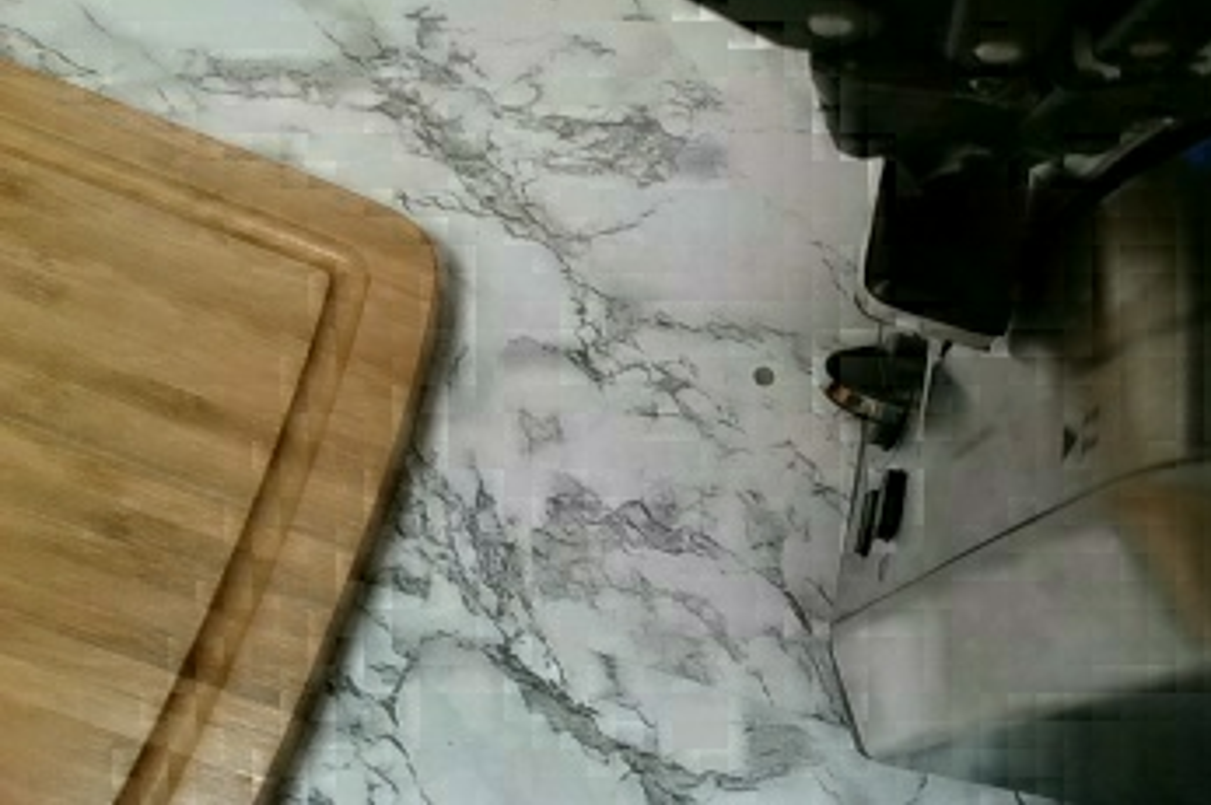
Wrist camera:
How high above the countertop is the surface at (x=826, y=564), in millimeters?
0 mm
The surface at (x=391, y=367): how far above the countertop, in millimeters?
19 mm
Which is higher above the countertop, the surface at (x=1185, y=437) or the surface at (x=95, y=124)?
the surface at (x=1185, y=437)
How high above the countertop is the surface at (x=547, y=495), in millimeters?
0 mm
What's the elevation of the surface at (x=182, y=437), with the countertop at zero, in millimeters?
19 mm
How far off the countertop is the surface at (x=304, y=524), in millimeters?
19 mm
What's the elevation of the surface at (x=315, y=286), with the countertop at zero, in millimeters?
19 mm
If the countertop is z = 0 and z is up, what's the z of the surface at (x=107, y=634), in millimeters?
19 mm
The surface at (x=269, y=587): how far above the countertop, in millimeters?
19 mm
